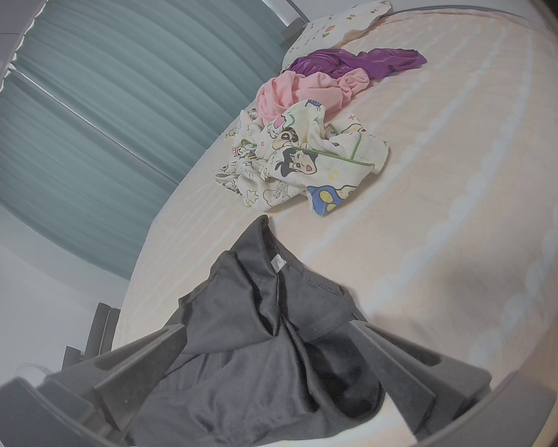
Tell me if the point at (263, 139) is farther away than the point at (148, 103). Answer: No
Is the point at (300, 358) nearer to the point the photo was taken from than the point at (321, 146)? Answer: Yes
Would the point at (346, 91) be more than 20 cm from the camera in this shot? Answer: Yes
